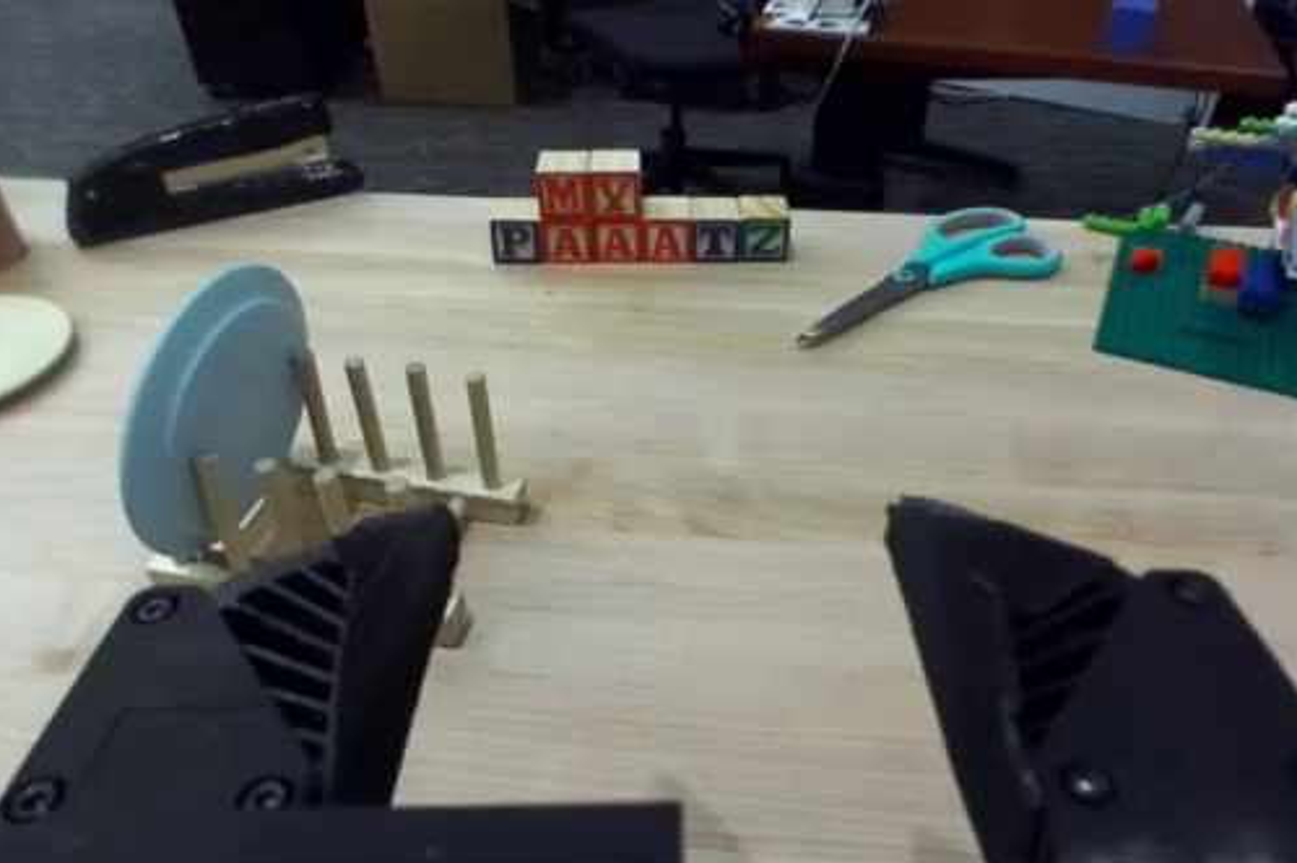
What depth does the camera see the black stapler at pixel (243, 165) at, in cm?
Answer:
about 62.1 centimetres
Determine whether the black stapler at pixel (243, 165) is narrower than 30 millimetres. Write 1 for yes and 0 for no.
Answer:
0
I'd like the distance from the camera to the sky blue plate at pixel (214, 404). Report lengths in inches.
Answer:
about 13.1 inches
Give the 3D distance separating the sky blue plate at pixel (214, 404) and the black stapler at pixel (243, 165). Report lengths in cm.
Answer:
about 35.5 centimetres
